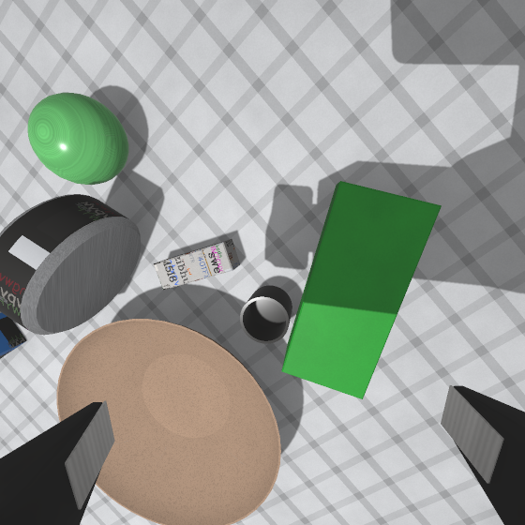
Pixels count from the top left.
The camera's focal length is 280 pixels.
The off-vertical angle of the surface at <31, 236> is 54°.
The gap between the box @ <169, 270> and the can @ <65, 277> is 1.8 cm.
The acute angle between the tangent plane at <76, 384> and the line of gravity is 42°.
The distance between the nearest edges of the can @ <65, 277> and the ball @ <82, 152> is 0.9 cm.
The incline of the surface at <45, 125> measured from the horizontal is 8°.
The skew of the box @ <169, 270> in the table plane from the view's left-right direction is 18°.
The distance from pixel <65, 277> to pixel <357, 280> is 15.6 cm.
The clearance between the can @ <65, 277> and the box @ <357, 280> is 11.7 cm.
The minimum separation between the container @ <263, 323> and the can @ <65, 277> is 8.7 cm.
